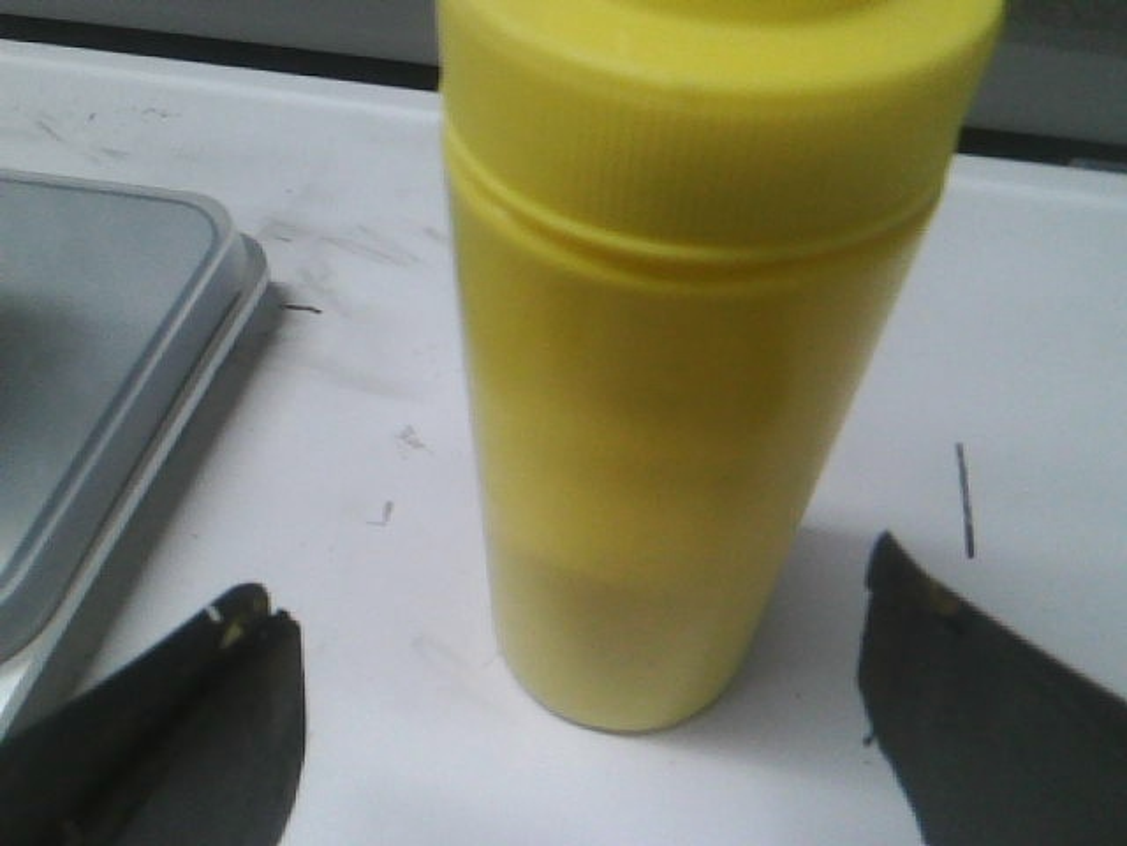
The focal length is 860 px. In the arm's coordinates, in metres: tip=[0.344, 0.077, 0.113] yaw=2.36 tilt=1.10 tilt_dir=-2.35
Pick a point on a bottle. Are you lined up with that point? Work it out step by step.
Bottle: pixel (698, 184)
Where the gripper would land if lowered straight down: (581, 842)
Offset right in the image ≈ 0.012 m
Offset up in the image ≈ 0.018 m
Image right, in the arm's axes = (cos(yaw), sin(yaw)) = (cos(2.36), sin(2.36)) = (-0.710, 0.704)
Image up, in the arm's axes = (-sin(yaw), cos(yaw)) = (-0.704, -0.710)
Move = offset right × image right + offset up × image up = 0.012 × (-0.710, 0.704) + 0.018 × (-0.704, -0.710) = (-0.021, -0.004) m
Target = tip + move = (0.344, 0.077) + (-0.021, -0.004) = (0.323, 0.073) m
Distance to move = √((-0.021)² + (-0.004)²) = 0.021 m
Lined up (within 0.02 m)? 0.021 ≥ 0.02, so no
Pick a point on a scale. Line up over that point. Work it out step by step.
Scale: pixel (131, 286)
Where the gripper would land if lowered straight down: (581, 842)
Offset right in the image ≈ -0.120 m
Offset up in the image ≈ 0.130 m
Image right, in the arm's axes = (cos(yaw), sin(yaw)) = (cos(2.36), sin(2.36)) = (-0.710, 0.704)
Image up, in the arm's axes = (-sin(yaw), cos(yaw)) = (-0.704, -0.710)
Move = offset right × image right + offset up × image up = -0.120 × (-0.710, 0.704) + 0.130 × (-0.704, -0.710) = (-0.006, -0.177) m
Target = tip + move = (0.344, 0.077) + (-0.006, -0.177) = (0.338, -0.100) m
Distance to move = √((-0.006)² + (-0.177)²) = 0.177 m
Lined up before moving (within 0.02 m)? 0.177 ≥ 0.02, so no
